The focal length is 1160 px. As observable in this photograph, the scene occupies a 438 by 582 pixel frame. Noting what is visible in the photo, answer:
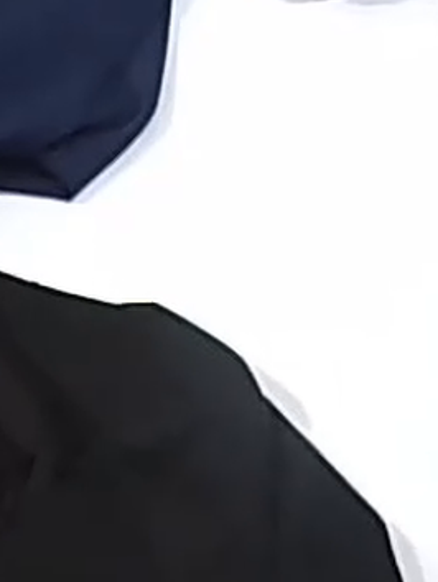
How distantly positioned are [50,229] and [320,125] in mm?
148

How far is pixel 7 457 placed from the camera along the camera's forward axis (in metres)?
0.446

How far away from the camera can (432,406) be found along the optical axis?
1.662ft

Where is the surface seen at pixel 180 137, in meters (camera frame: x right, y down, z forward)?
(-0.019, -0.076, 0.572)

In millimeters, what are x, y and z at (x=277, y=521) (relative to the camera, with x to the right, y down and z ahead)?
(22, 87, 451)

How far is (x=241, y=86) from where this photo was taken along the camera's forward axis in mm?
590

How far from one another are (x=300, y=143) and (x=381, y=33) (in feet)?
0.275

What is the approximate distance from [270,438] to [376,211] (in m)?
0.136

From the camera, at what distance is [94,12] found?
0.571 metres

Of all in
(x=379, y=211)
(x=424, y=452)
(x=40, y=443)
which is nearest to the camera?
(x=40, y=443)

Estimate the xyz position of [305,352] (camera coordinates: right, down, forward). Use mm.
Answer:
(38, 27, 518)

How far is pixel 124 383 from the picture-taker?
478 mm

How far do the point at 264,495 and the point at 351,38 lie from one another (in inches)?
10.46

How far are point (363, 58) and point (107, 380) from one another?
23.5 centimetres

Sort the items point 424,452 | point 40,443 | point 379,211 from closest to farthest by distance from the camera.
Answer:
point 40,443 < point 424,452 < point 379,211

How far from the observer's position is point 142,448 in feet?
1.508

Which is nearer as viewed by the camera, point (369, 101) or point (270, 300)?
point (270, 300)

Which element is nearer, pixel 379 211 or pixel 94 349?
pixel 94 349

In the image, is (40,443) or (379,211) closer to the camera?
(40,443)

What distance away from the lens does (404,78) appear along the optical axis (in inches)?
23.48

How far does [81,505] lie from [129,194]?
174 mm

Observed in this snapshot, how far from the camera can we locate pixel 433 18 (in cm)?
61.0

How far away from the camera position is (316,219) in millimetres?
554
